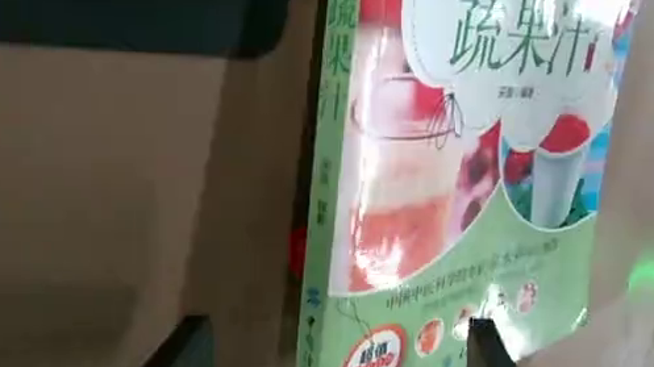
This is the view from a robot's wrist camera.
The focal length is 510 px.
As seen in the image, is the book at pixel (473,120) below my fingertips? no
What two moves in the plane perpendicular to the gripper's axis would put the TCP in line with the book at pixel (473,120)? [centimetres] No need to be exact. 4 right, then 6 up
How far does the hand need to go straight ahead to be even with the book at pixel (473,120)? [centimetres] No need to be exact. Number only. 3
